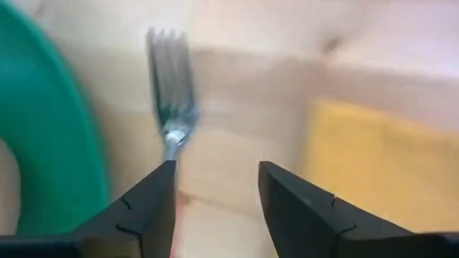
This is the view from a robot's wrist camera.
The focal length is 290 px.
Is the fork at (166, 41) sitting left or right of the fingertips?
a. right
b. left
Answer: b.
My hand camera: how far up or down to the fork at (166, 41) from my aim?
a. down 4.3 cm
b. up 4.3 cm
Answer: b.
Along the approach direction, how far is the fork at (166, 41) past the fingertips?
a. 7.6 cm
b. 5.4 cm
Answer: a.
